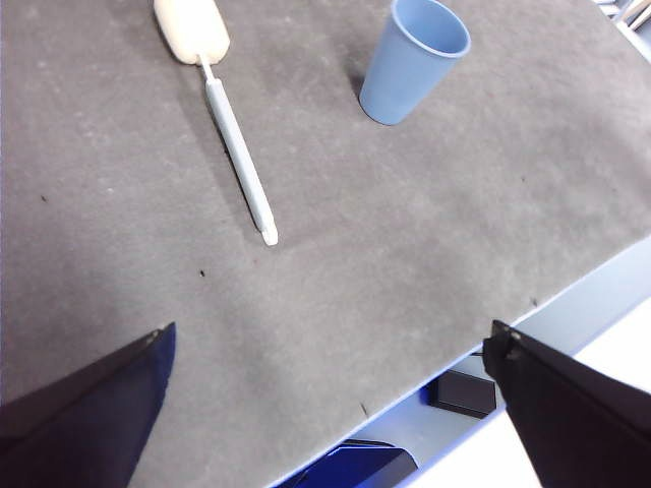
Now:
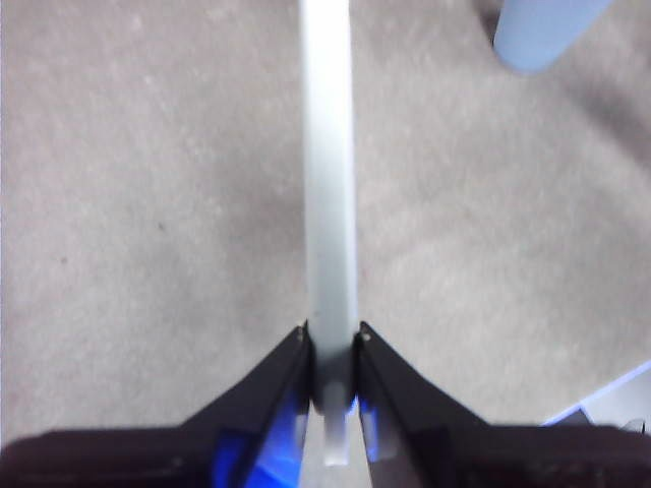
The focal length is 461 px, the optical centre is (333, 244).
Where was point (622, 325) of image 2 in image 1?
[457, 314]
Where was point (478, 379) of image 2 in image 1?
[354, 354]
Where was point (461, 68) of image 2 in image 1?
[335, 111]
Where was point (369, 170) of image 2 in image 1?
[261, 176]
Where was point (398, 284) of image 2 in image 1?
[286, 272]
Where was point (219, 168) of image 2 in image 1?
[112, 153]
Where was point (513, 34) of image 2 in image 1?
[377, 89]
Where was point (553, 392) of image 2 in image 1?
[412, 365]
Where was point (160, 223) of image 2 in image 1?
[41, 196]
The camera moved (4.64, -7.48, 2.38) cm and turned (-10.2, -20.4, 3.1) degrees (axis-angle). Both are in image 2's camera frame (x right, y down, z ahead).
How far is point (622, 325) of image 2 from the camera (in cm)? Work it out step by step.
Match in image 1: (457, 314)
Lens distortion: small
With the camera's turn undone = (457, 314) rotated by (10.2, 20.4, -3.1) degrees = (661, 223)
Shift in y = 223 − 325 = -102 px
Pixels from centre = 223 − 244 = -21 px
Depth = (focal length × move down − pixels from centre × move ahead) ÷ shift = (461 × (-7.48) − (-21) × 2.38) ÷ (-102) = (-3448.28 − (-49.98)) ÷ (-102) = -3398.3 ÷ (-102) = 33.3 cm
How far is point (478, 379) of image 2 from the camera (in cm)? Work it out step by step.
Match in image 1: (354, 354)
Lens distortion: small
With the camera's turn undone = (354, 354) rotated by (10.2, 20.4, -3.1) degrees = (530, 269)
Shift in y = 269 − 379 = -110 px
Pixels from centre = 269 − 244 = 25 px
Depth = (focal length × move down − pixels from centre × move ahead) ÷ shift = (461 × (-7.48) − 25 × 2.38) ÷ (-110) = (-3448.28 − 59.5) ÷ (-110) = -3507.78 ÷ (-110) = 31.9 cm
